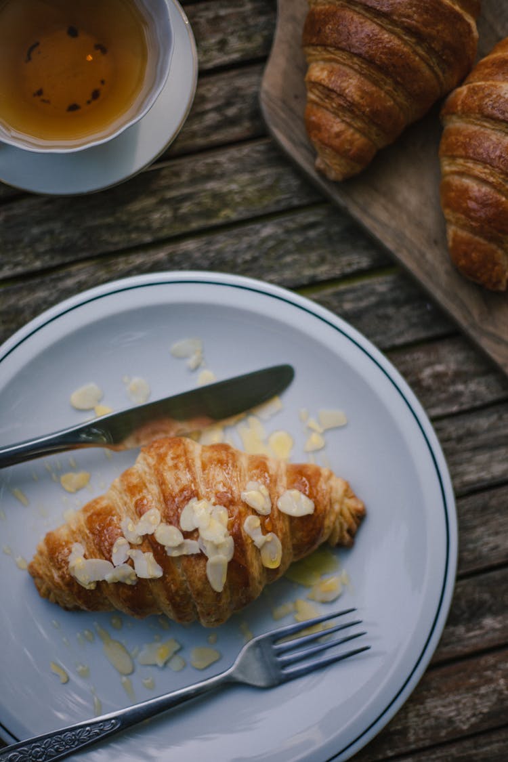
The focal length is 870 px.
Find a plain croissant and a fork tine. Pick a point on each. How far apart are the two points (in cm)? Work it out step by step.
Plain croissant: at (194, 534), depth ~ 39.1 cm
Fork tine: at (319, 664), depth ~ 42.2 cm
Offset across the image ~ 9.1 cm
Depth offset = 42.2 - 39.1 = 3.1 cm
Total distance = sqrt(offset across the image**2 + depth offset**2) = sqrt(9.1**2 + 3.1**2) = 9.6 cm
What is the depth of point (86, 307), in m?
0.42
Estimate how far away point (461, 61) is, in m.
0.41
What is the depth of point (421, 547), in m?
0.42
